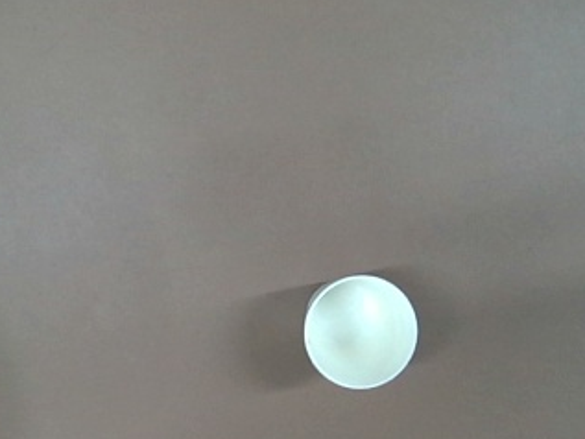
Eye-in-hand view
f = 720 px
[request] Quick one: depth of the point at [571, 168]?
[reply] 58.1 centimeters.
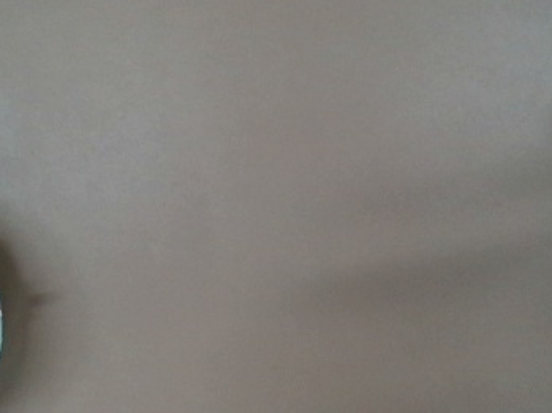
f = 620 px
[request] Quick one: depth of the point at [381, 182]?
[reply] 60.5 centimeters.
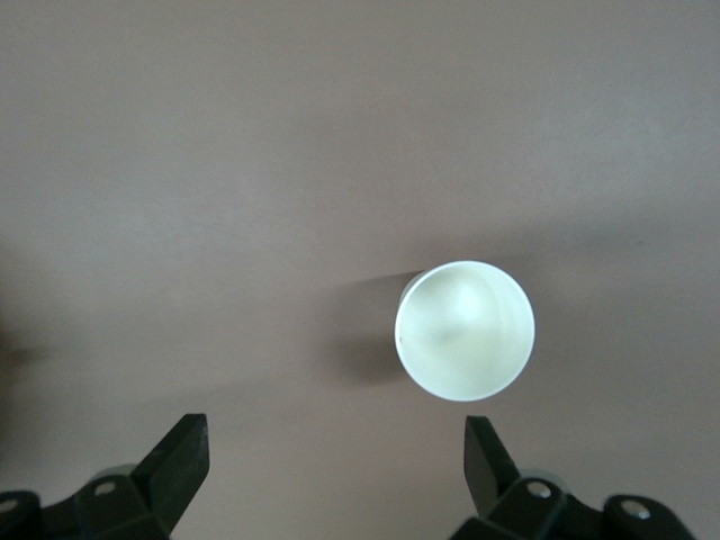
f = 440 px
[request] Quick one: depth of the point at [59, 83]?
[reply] 30.3 centimeters.
